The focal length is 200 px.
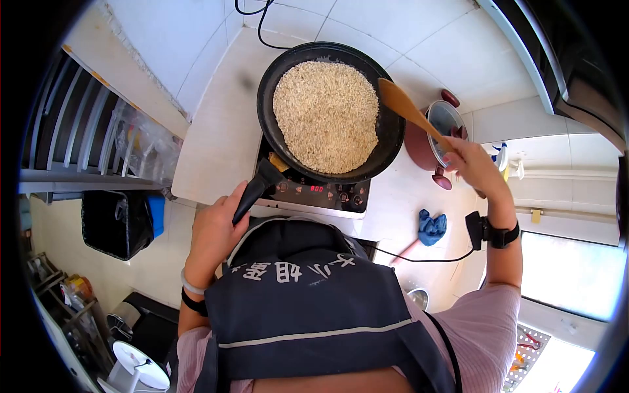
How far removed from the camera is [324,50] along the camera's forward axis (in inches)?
14.52

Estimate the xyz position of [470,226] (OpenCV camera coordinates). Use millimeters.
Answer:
(249, 42, 280)

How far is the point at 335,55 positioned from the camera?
0.387 m

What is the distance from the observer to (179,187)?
0.408 meters

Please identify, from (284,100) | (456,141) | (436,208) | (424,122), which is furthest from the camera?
(436,208)

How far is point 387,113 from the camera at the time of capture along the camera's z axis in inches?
17.92

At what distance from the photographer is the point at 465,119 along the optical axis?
628mm

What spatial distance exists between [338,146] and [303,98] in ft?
0.457

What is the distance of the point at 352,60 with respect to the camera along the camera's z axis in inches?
15.95

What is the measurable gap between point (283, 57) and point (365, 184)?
363mm

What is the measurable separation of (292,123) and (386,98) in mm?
223

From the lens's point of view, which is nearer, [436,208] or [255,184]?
[255,184]

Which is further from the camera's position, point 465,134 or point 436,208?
point 436,208

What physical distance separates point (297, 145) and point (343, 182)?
128mm

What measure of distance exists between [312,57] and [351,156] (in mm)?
255

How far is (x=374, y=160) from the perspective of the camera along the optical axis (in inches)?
17.23

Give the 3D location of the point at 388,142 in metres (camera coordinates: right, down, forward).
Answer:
(0.146, -0.138, 0.441)

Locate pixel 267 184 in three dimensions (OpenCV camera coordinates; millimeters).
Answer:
(-98, -29, 331)

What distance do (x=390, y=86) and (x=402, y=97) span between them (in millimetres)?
36

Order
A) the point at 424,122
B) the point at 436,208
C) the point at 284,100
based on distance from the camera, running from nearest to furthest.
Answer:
the point at 424,122
the point at 284,100
the point at 436,208

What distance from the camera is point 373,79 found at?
43.1 centimetres

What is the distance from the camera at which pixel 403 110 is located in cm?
37.5

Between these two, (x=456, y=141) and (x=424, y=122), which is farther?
(x=424, y=122)
